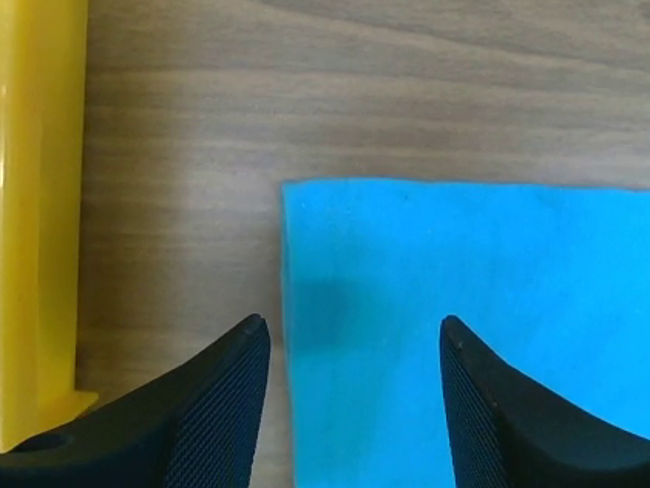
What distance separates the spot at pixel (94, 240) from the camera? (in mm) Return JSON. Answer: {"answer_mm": 195}
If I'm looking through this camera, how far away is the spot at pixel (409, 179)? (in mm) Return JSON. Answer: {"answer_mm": 187}
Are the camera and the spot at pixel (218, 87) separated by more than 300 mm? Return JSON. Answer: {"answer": false}
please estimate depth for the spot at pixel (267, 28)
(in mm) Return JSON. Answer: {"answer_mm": 185}
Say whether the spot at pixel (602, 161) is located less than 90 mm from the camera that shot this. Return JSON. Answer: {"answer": false}
